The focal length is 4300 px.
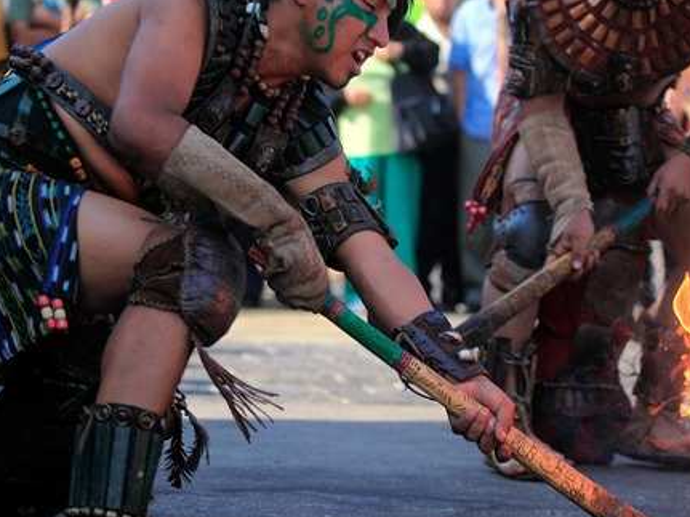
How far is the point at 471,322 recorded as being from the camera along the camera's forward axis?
1123cm

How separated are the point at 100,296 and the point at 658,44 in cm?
368

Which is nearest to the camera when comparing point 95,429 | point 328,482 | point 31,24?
point 95,429

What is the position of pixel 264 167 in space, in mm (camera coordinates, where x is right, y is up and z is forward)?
(-155, 177, 8350)

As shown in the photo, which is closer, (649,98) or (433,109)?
(649,98)

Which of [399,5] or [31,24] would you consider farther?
[31,24]

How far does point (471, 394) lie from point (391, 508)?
169 cm

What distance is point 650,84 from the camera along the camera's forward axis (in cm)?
1160

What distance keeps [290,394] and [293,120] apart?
250 inches

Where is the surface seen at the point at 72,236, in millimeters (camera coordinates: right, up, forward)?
(-494, 41, 7824)

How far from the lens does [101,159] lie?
8174 millimetres

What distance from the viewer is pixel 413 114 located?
72.9ft

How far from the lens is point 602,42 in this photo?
443 inches

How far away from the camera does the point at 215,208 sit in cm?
776

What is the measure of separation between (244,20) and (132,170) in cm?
36

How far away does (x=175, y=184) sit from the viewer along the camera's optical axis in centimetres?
776

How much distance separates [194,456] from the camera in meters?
8.59

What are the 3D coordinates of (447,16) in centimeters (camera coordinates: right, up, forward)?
(57, 133, 2376)

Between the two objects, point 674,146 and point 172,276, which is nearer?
point 172,276

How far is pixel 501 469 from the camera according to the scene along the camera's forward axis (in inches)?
436

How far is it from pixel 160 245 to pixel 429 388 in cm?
65

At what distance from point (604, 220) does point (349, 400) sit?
2877 millimetres

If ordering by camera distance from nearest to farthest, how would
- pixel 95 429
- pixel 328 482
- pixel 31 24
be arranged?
pixel 95 429
pixel 328 482
pixel 31 24
